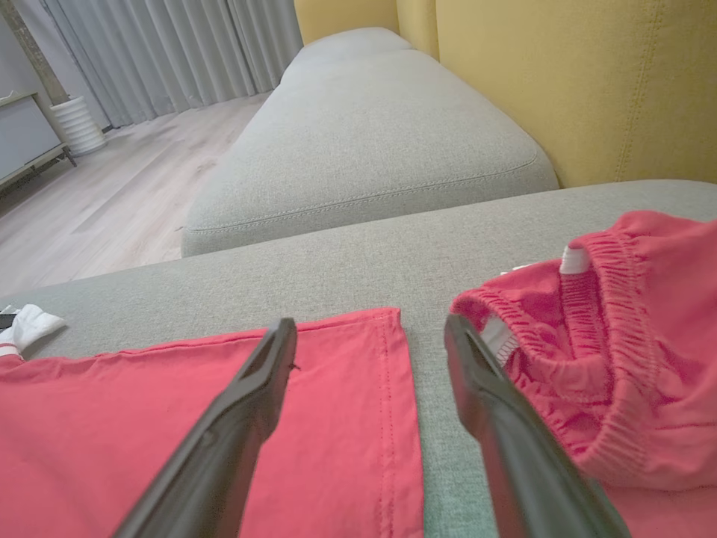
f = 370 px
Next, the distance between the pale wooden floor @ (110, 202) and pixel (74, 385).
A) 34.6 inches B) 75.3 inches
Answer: B) 75.3 inches
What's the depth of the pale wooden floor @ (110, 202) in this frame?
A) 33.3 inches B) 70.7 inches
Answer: B) 70.7 inches
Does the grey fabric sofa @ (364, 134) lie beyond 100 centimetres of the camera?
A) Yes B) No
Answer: B) No
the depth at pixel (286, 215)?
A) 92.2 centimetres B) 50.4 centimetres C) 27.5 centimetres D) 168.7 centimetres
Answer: B) 50.4 centimetres
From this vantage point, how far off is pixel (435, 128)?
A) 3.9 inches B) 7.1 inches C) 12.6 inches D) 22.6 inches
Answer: D) 22.6 inches
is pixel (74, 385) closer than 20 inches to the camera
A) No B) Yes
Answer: B) Yes
